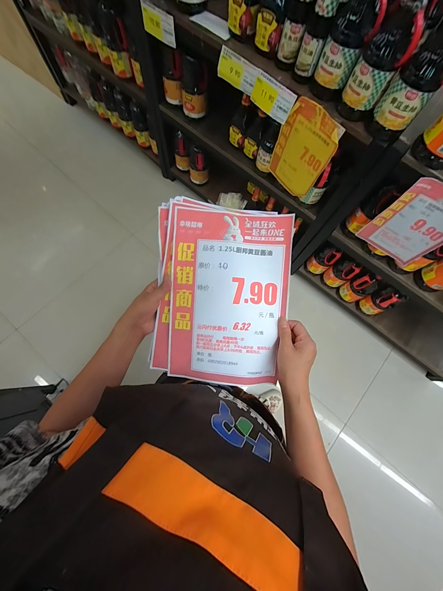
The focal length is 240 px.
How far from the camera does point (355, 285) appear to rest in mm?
1158

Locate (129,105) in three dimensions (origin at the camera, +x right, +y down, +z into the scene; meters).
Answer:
(-0.500, -1.033, 1.295)

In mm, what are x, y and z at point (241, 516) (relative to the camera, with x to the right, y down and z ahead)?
(16, 181, 195)

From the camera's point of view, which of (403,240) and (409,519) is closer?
(403,240)

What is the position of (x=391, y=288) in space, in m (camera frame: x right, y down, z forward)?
(0.777, -0.034, 1.087)

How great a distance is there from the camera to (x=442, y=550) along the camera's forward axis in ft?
3.778

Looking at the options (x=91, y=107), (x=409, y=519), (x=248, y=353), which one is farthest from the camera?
(x=91, y=107)

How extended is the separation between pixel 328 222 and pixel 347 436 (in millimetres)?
1575

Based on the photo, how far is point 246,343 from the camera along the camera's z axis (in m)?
0.403

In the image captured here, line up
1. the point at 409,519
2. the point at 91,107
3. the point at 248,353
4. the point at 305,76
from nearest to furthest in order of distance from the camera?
the point at 248,353 → the point at 305,76 → the point at 409,519 → the point at 91,107

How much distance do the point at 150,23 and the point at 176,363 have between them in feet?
3.864

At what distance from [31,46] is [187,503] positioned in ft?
8.865

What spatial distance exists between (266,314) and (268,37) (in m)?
0.835

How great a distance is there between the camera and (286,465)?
9.93 inches

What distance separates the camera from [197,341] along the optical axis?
412 millimetres

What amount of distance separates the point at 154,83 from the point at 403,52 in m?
0.973

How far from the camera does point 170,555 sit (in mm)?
163

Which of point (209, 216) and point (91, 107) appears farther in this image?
point (91, 107)

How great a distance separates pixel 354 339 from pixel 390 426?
2.459ft

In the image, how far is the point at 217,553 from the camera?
0.172m

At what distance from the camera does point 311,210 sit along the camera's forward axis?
3.322 ft

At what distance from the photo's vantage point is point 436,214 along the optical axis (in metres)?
0.700

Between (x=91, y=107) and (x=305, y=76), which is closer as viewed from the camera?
(x=305, y=76)
